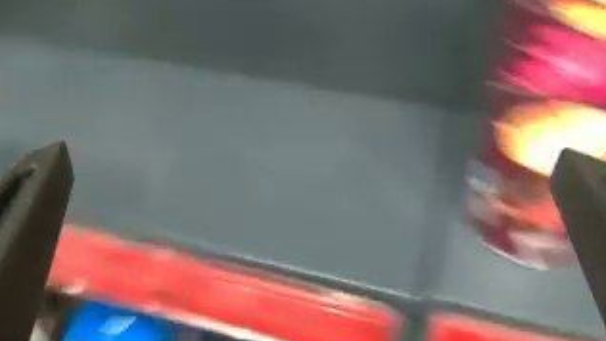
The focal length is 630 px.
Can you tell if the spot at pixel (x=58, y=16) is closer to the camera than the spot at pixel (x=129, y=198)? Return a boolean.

False

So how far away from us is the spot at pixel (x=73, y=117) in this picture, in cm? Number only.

41.8

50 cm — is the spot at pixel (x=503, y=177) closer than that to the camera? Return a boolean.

True

